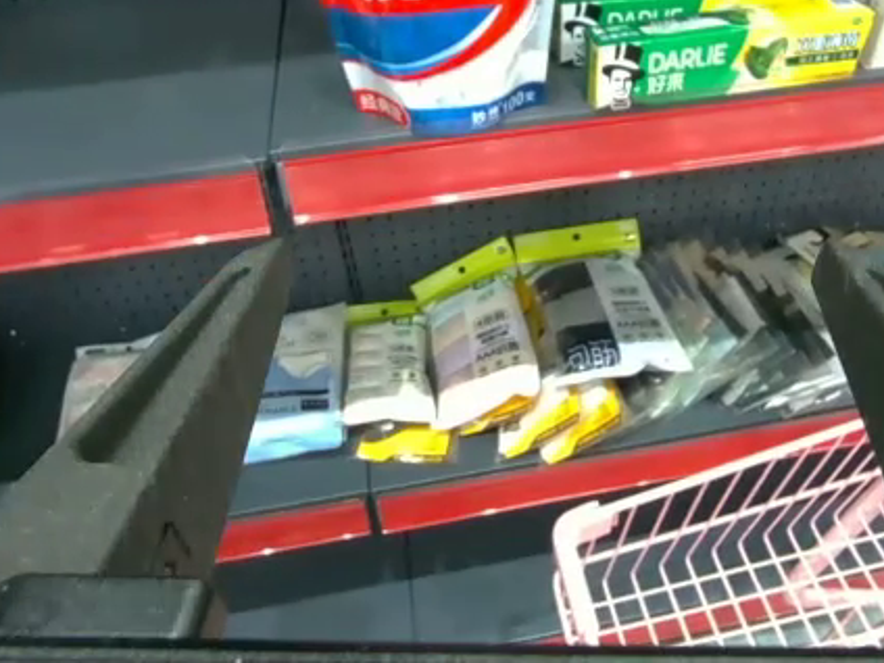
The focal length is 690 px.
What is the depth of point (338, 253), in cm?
86.4
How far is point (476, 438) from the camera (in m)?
0.774
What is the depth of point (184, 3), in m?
0.627
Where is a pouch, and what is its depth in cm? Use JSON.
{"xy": [436, 7], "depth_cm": 38.2}
